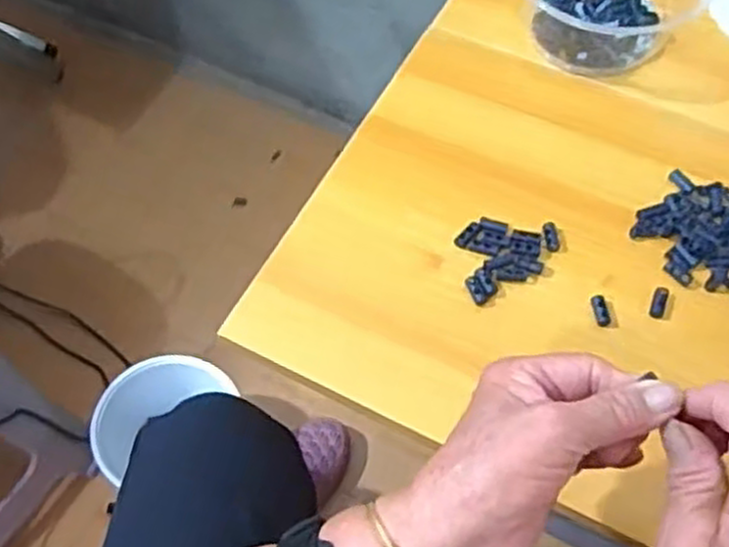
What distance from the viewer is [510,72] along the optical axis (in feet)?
1.838

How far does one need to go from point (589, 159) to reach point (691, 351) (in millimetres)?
141

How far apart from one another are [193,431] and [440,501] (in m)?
0.249

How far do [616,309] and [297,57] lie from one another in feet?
2.384

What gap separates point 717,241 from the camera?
484mm

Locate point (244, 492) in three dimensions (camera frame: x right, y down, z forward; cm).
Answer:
(-8.1, 14.8, 50.1)

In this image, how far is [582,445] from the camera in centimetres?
29.2

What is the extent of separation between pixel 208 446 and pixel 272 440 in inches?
1.71

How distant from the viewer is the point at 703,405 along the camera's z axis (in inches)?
11.73

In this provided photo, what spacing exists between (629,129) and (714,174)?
0.198ft

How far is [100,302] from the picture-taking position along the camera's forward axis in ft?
3.314

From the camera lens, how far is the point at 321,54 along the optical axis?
41.39 inches

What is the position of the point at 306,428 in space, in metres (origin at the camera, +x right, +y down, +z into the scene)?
(-0.067, 0.180, 0.870)

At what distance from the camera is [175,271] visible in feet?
3.427

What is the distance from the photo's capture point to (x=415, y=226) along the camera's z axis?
493mm

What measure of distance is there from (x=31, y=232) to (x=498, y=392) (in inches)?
35.98

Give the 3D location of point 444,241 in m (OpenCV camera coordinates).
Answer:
(0.049, -0.017, 0.490)

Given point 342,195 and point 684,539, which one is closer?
point 684,539

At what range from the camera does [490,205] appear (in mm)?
501
